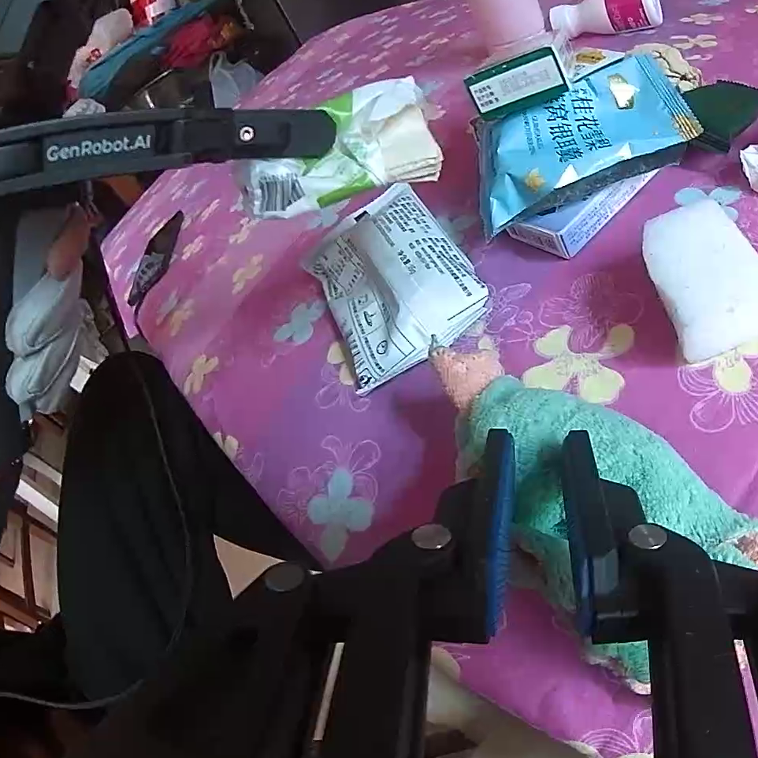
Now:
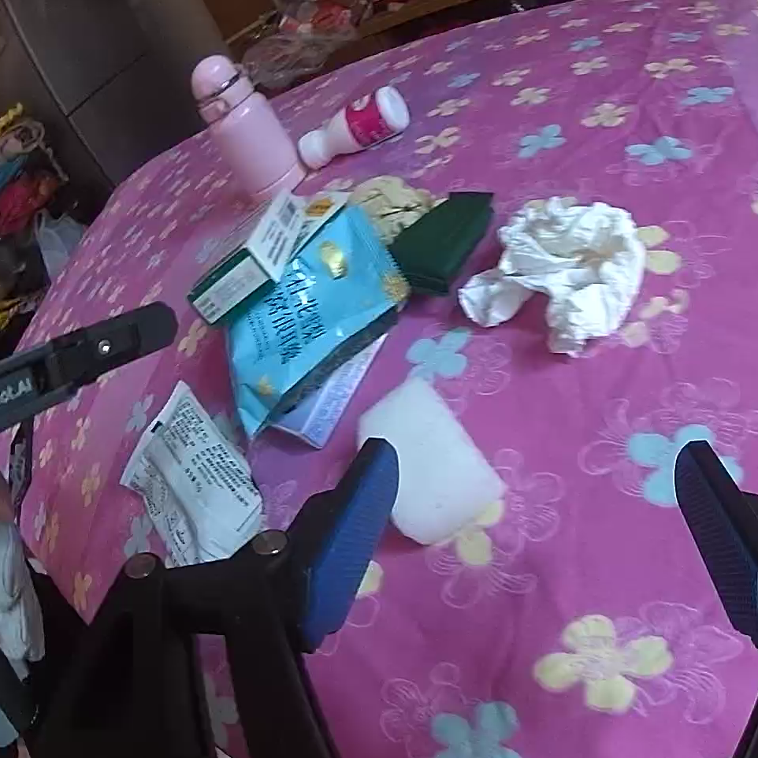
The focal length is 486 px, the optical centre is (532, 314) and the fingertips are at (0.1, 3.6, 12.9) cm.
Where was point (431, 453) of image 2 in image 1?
[725, 263]
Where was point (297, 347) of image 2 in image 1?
[578, 152]
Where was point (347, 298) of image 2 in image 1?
[634, 125]
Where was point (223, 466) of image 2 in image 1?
[446, 255]
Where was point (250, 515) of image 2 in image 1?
[470, 306]
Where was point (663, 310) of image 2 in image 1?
out of view
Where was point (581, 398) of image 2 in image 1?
out of view
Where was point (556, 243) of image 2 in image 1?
out of view
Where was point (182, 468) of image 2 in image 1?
[394, 250]
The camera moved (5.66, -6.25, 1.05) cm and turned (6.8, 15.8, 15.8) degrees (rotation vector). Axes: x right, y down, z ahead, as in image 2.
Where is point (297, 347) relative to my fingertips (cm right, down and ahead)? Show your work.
Match in image 1: (578, 152)
Lens distortion: too large to triangulate
Estimated depth: about 21.7 cm
Right of the camera: about -11.5 cm
Down from the camera: about 1.6 cm
Offset = (right, down, depth) - fingertips = (-11.5, 1.6, 21.7) - (0.1, 3.6, 12.9) = (-11.6, -2.0, 8.8) cm
If I closed now, would that point be between the fingertips? no
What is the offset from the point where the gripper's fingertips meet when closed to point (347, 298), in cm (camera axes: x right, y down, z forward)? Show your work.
Match in image 1: (634, 125)
Lens distortion: too large to triangulate
Estimated depth: about 23.5 cm
Right of the camera: about -9.4 cm
Down from the camera: about -0.8 cm
Offset = (right, down, depth) - fingertips = (-9.4, -0.8, 23.5) - (0.1, 3.6, 12.9) = (-9.5, -4.4, 10.6) cm
If I closed now, would that point be between the fingertips? no
